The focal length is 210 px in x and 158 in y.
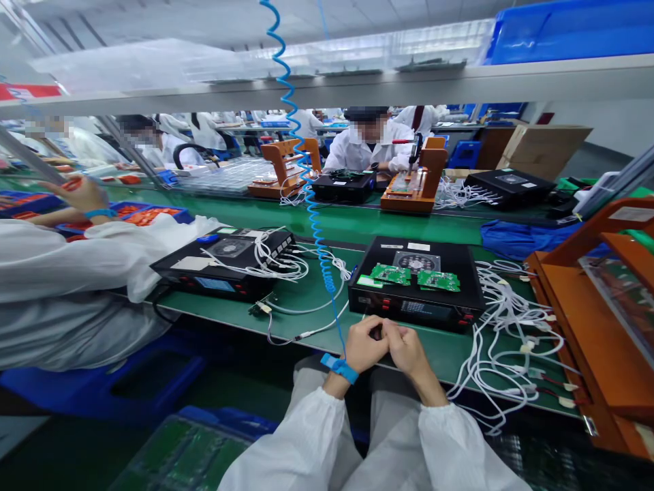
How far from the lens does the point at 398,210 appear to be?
85.2 centimetres

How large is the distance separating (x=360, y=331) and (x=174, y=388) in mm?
1074

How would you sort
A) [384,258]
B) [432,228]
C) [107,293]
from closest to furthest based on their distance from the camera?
[384,258]
[107,293]
[432,228]

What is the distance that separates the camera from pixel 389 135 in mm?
1049

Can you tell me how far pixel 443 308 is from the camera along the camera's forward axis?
0.361 meters

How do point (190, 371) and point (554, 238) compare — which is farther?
point (190, 371)

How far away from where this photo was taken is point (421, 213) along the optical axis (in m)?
0.829

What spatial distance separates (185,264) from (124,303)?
1.390 ft

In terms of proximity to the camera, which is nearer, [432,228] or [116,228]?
[116,228]

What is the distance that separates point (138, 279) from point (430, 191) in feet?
3.156

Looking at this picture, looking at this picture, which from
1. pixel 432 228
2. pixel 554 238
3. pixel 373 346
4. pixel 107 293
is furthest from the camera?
pixel 432 228

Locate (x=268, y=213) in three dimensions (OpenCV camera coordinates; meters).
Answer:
(-0.315, -0.231, 1.222)

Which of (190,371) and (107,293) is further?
(190,371)

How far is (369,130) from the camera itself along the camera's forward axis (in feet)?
3.198

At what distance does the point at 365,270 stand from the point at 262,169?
127.4cm

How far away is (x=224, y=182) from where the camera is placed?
1.137 meters

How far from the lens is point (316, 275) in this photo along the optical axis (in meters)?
0.601

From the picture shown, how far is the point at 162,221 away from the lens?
2.570ft

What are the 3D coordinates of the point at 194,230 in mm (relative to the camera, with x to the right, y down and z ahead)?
(-426, -65, 756)

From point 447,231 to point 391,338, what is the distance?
32.06 inches

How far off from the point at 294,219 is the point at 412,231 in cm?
64.4

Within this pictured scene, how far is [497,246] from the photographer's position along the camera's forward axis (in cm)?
58.4

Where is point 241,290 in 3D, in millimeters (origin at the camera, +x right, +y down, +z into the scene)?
(-185, 132, 492)
